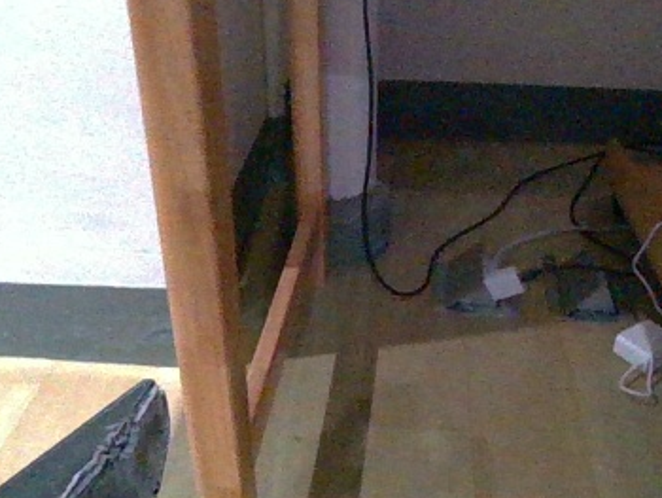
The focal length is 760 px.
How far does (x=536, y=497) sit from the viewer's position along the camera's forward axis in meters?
0.72

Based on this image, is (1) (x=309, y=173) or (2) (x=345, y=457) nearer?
(2) (x=345, y=457)

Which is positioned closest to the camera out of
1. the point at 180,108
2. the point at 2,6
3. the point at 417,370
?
the point at 180,108

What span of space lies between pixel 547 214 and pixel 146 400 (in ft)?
3.73

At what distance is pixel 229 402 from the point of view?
536mm

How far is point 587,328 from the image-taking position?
0.93 metres

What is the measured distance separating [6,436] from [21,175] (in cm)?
28.1

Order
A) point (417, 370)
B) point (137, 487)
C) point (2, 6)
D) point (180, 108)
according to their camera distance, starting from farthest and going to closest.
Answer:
1. point (417, 370)
2. point (2, 6)
3. point (180, 108)
4. point (137, 487)

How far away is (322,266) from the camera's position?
102.0cm

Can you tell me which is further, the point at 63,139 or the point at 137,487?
the point at 63,139

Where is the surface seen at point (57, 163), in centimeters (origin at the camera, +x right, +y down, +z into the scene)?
(-29.3, -9.2, 84.3)

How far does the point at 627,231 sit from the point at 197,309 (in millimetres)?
821

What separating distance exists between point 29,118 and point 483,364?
0.57 m

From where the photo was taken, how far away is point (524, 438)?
0.78m

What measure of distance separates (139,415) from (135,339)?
886mm

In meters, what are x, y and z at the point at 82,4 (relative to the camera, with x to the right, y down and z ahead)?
(-0.229, -0.226, 0.722)

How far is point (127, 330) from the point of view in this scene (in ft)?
3.08

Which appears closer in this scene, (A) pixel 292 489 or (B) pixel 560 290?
(A) pixel 292 489

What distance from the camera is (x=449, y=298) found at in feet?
3.25

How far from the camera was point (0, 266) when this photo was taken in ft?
3.08

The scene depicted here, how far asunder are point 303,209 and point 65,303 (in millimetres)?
305

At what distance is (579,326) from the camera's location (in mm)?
937

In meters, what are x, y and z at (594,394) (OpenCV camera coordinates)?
(0.300, 0.166, 0.834)
